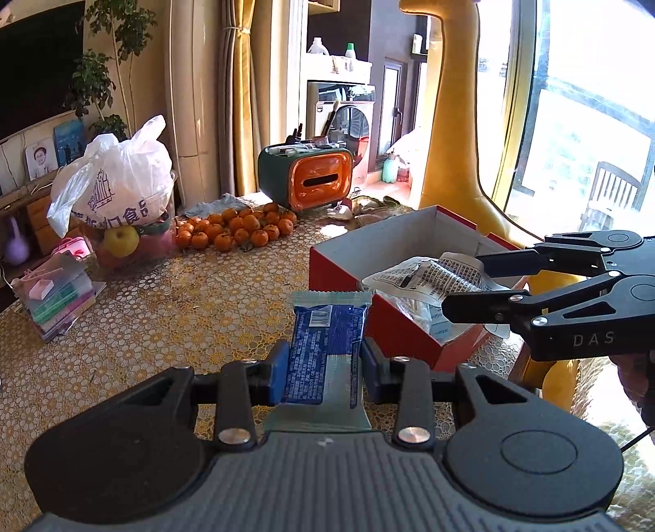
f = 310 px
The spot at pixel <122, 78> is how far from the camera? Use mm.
1132
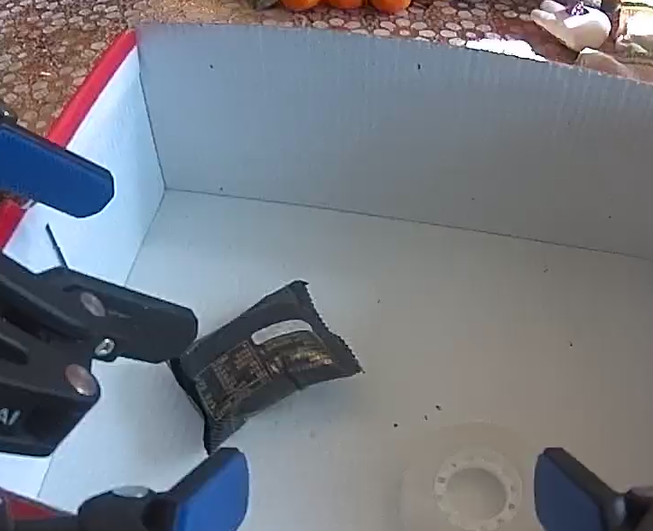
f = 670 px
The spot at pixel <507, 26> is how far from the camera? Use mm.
479
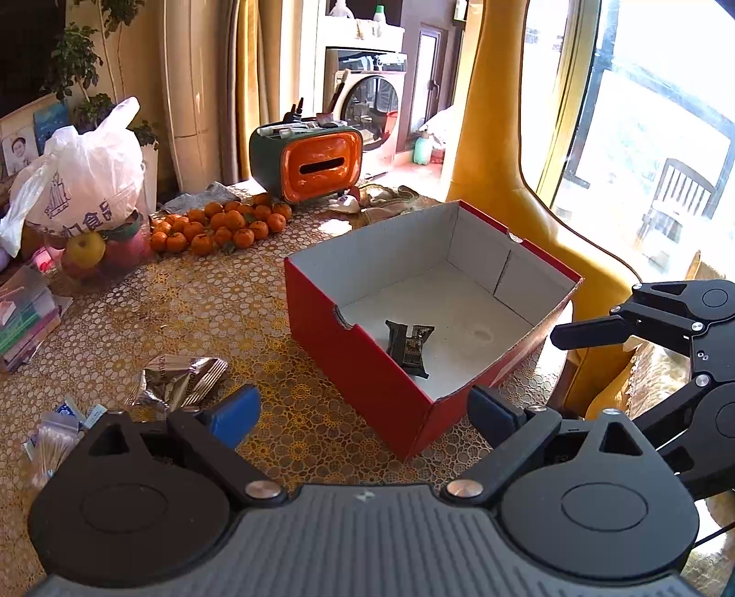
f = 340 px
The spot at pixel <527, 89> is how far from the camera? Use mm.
661
